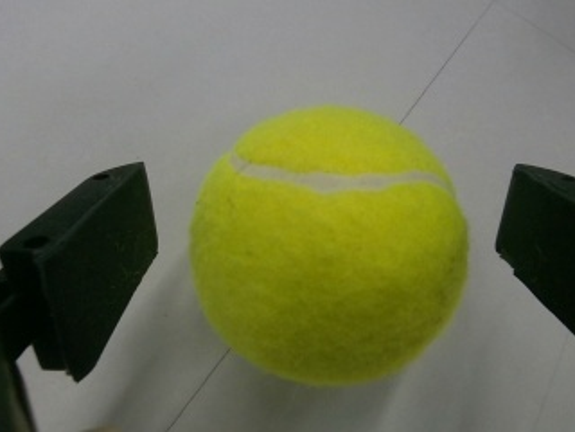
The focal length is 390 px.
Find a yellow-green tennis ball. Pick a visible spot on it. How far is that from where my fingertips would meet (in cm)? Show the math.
Where the fingertips would meet: pixel (319, 199), depth ~ 10.8 cm
Yellow-green tennis ball: pixel (329, 243), depth ~ 7.0 cm
Ahead = object depth - fingertip depth = 7.0 - 10.8 = -3.8 cm
Right of the fingertips ~ 0.0 cm
Down from the fingertips ~ 1.0 cm
Straight-line distance = sqrt(ahead**2 + right**2 + down**2) = sqrt((-3.8)**2 + 0.0**2 + 1.0**2) = 3.9 cm
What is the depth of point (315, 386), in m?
0.117
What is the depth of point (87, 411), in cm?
10.4
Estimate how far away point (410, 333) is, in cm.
7.8
